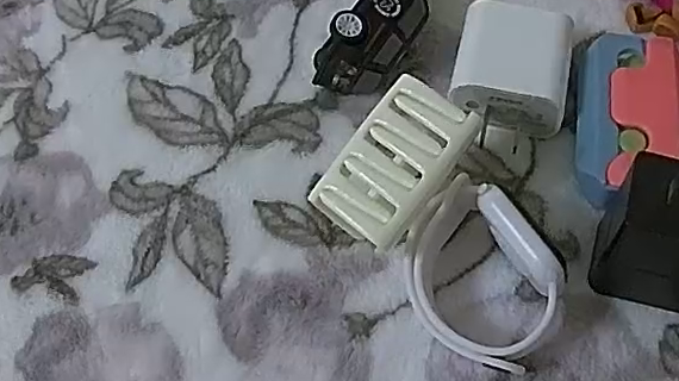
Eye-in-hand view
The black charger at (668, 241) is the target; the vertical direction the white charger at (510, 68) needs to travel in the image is down.
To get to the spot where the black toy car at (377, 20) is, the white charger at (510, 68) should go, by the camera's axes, 0.048 meters to the left, 0.020 meters up and 0.010 meters forward.
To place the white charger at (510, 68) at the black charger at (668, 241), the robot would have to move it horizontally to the right in the image.
